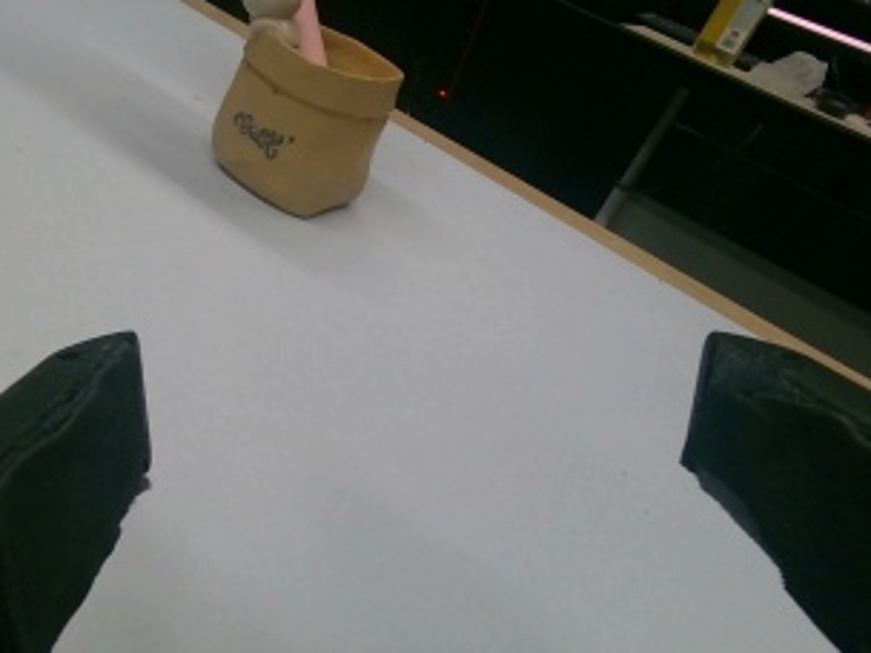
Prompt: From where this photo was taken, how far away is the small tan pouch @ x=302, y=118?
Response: Approximately 0.292 m.

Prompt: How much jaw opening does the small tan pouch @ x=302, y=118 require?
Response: That'd be about 0.076 m.

